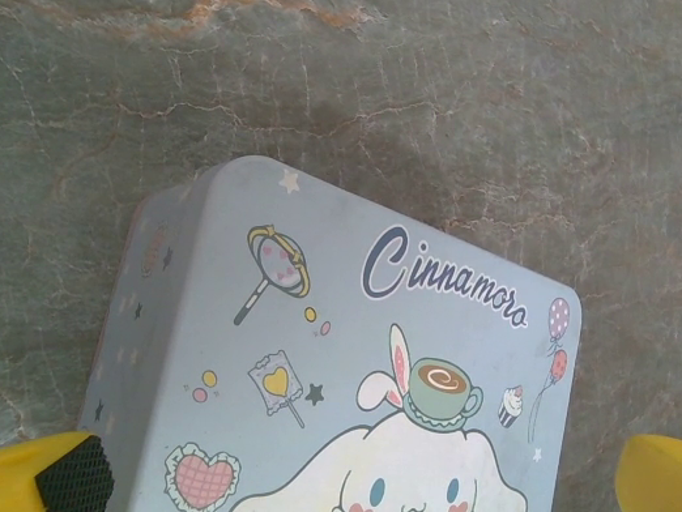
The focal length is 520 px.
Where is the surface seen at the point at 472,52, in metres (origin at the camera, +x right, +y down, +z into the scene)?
(0.074, -0.115, 0.290)

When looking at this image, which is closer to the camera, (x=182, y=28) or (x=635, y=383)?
(x=182, y=28)

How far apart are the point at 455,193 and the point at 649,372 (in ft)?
0.96

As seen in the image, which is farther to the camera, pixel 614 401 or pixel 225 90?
pixel 614 401

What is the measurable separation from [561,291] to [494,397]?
0.186ft

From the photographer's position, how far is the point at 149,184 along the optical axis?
7.28 inches

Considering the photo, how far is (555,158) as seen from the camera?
343mm

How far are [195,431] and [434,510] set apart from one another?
0.09 m

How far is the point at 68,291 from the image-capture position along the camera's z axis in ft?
0.56

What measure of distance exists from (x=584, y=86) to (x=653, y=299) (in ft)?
0.66

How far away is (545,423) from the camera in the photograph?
203 mm

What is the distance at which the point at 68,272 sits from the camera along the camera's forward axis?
0.17 meters

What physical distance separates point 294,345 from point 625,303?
1.197 feet

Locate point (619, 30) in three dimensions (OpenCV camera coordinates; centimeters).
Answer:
(21.9, -17.7, 39.8)

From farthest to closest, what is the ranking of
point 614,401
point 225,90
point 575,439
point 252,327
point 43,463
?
point 614,401
point 575,439
point 225,90
point 252,327
point 43,463

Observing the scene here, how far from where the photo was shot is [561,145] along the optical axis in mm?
346

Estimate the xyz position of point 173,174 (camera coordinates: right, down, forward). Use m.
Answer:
(-0.061, -0.030, 0.190)

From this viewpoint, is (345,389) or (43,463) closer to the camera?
(43,463)

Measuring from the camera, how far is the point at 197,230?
118 mm

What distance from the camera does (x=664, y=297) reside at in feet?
1.48

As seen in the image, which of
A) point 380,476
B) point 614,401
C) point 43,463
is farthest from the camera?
point 614,401

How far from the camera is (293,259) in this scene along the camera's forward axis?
0.13 meters

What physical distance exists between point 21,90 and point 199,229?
0.302 feet
